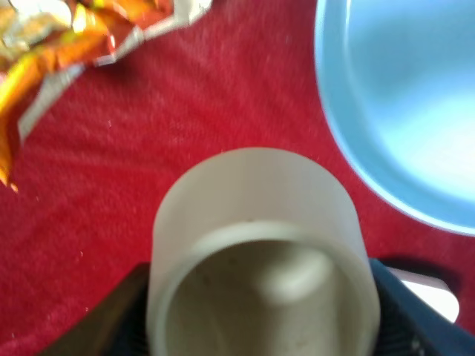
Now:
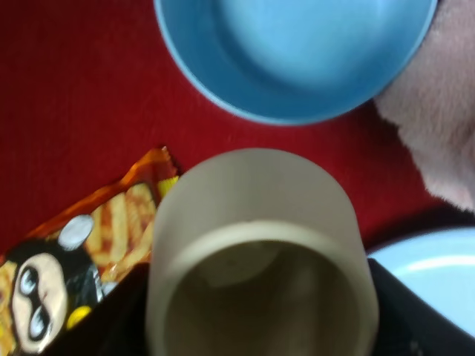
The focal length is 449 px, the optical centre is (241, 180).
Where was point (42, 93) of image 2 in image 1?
out of view
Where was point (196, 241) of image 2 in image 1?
moved
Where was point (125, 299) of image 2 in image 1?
on the gripper
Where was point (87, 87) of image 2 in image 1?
out of view
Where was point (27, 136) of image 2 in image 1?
out of view
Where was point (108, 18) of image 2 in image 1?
out of view
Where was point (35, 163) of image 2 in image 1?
out of view
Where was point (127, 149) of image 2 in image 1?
out of view
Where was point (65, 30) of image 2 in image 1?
out of view
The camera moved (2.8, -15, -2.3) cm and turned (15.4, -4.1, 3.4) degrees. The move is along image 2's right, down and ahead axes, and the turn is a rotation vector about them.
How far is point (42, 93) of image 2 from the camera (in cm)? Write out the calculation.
In image 1: out of view, so can't triangulate
Depth by eye ≈ 24.5 cm
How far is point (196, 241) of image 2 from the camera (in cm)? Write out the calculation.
In image 1: it moved, so can't triangulate
Depth by eye ≈ 8.2 cm
